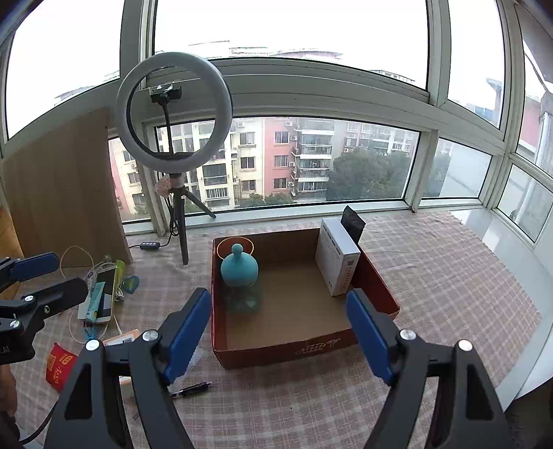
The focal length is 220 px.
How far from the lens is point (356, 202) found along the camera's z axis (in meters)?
0.735

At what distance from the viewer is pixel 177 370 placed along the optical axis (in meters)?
0.065

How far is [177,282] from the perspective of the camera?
433 millimetres

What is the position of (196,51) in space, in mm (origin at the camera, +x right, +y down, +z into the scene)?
(-201, -440, 403)

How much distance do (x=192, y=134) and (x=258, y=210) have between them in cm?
30.1

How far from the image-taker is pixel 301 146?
0.605 metres

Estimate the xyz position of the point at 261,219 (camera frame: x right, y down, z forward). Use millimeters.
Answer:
(-42, -16, 644)

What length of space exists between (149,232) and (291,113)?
1.670 ft

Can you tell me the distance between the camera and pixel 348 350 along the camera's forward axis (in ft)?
1.018

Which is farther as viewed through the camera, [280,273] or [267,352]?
[280,273]

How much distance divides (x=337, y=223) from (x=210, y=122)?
15.74 inches

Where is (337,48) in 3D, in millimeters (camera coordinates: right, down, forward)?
(166, -487, 447)

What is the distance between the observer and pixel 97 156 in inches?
14.31

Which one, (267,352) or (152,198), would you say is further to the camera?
(152,198)

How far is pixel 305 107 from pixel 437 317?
1.851ft

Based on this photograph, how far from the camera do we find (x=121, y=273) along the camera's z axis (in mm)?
402

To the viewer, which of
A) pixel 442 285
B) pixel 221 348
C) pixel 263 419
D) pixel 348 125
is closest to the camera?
pixel 263 419

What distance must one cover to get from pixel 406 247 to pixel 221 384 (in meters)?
0.573

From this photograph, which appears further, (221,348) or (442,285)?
(442,285)

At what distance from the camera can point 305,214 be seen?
0.665 m

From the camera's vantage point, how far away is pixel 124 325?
0.323m

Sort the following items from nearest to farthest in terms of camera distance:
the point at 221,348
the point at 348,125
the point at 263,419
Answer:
the point at 263,419 < the point at 221,348 < the point at 348,125

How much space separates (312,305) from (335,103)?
460 mm
